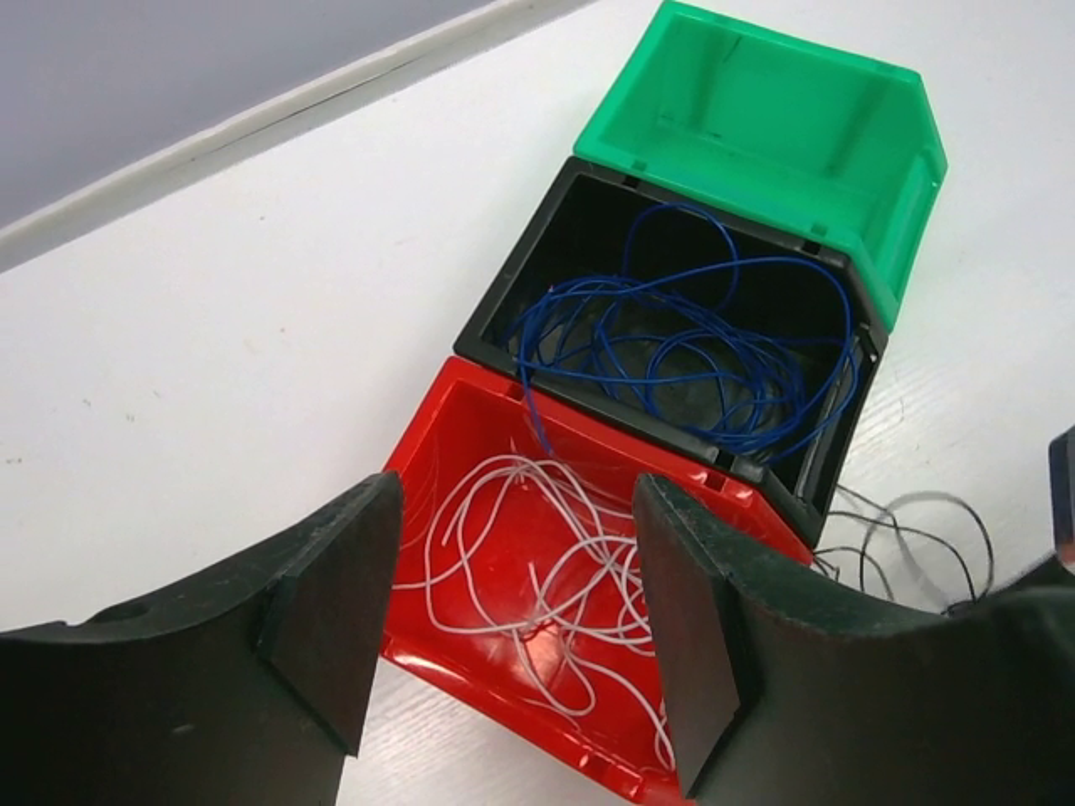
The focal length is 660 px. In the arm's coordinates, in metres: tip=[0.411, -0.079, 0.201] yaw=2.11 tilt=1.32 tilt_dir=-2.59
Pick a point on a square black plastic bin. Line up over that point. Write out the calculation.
Square black plastic bin: at (576, 234)
Going straight down, the gripper lands at: (557, 604)
Gap right in the image ≈ 0.016 m
Gap up in the image ≈ 0.175 m
Image right, in the arm's axes = (cos(yaw), sin(yaw)) = (cos(2.11), sin(2.11)) = (-0.513, 0.858)
Image up, in the arm's axes = (-sin(yaw), cos(yaw)) = (-0.858, -0.513)
Move = gap right × image right + gap up × image up = 0.016 × (-0.513, 0.858) + 0.175 × (-0.858, -0.513) = (-0.158, -0.076) m
New position = tip + move = (0.411, -0.079) + (-0.158, -0.076) = (0.253, -0.155) m
Distance to move = √((-0.158)² + (-0.076)²) = 0.175 m
Lined up before moving (within 0.02 m)? 0.175 ≥ 0.02, so no
